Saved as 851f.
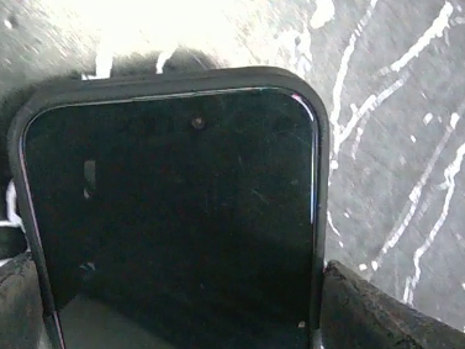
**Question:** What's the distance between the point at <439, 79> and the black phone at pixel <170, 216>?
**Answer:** About 0.109 metres

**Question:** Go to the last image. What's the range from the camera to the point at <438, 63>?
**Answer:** About 0.184 metres

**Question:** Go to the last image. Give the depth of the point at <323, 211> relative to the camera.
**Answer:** About 0.141 metres

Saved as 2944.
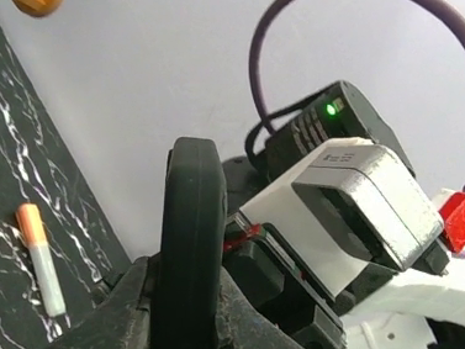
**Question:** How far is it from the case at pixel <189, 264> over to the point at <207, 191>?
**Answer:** About 0.015 metres

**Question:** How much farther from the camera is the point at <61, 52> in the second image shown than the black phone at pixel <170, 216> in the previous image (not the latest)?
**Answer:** 0.589 metres

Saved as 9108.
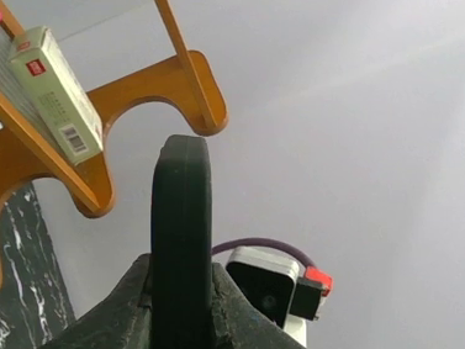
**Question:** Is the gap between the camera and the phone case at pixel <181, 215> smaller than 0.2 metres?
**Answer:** Yes

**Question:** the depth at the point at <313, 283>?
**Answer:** About 0.304 metres

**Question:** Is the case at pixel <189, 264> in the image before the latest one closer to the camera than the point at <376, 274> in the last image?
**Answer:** Yes

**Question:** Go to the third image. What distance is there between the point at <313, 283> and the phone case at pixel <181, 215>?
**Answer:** About 0.212 metres

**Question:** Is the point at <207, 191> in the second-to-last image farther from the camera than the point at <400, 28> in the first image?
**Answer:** No

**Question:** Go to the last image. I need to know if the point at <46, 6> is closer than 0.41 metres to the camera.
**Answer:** No

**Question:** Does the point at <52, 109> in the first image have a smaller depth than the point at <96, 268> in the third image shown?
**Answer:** Yes

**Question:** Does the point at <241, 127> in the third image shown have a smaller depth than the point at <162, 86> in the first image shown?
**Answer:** No

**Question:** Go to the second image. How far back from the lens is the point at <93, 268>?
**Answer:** About 0.650 metres

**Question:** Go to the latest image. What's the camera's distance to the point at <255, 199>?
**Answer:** About 0.810 metres

